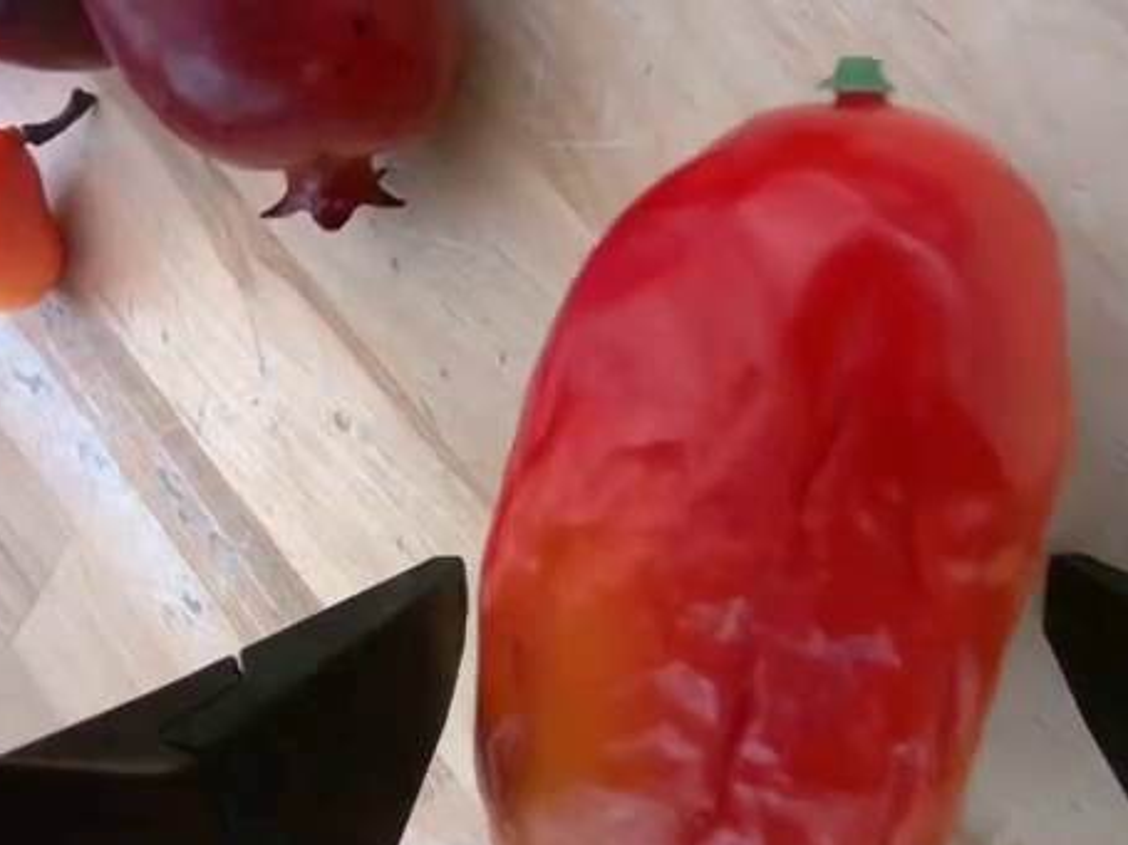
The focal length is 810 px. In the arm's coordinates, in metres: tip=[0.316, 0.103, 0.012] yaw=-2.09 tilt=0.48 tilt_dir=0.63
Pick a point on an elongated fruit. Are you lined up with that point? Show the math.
Elongated fruit: pixel (764, 566)
Where the gripper would land: (755, 586)
Error right in the picture: about 0.014 m
Error up in the picture: about 0.016 m
Picture right, in the arm's axes = (cos(yaw), sin(yaw)) = (cos(-2.09), sin(-2.09)) = (-0.496, -0.868)
Picture up, in the arm's axes = (-sin(yaw), cos(yaw)) = (0.868, -0.496)
Move = error right * picture right + error up * picture up = 0.014 * (-0.496, -0.868) + 0.016 * (0.868, -0.496) = (0.007, -0.020) m
Target = tip + move = (0.316, 0.103) + (0.007, -0.020) = (0.323, 0.083) m
Length of the move = sqrt(0.007^2 + (-0.020)^2) = 0.021 m
Lined up (within 0.02 m)? 0.021 >= 0.02, so no
